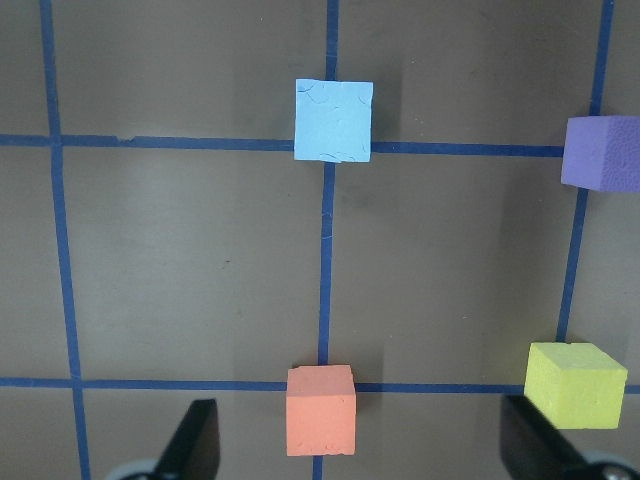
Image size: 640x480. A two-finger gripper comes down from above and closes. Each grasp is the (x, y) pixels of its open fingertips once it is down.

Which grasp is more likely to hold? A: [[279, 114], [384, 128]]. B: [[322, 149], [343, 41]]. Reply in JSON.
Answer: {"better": "A", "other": "finger_hits_object"}

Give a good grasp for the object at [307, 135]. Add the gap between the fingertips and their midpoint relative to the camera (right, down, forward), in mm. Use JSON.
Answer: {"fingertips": [[284, 122], [379, 124]], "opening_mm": 80, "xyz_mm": [5, -95, 386]}

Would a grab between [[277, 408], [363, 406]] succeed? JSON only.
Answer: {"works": true}

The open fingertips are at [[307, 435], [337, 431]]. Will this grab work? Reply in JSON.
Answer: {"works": false, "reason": "too_narrow"}

